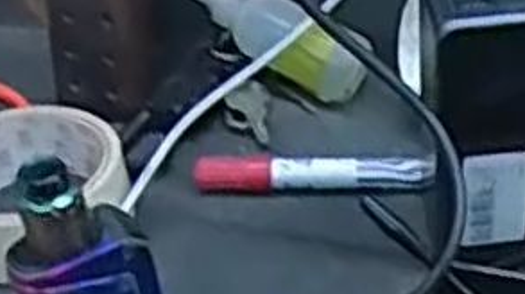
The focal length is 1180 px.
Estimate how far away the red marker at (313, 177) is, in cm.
59.0
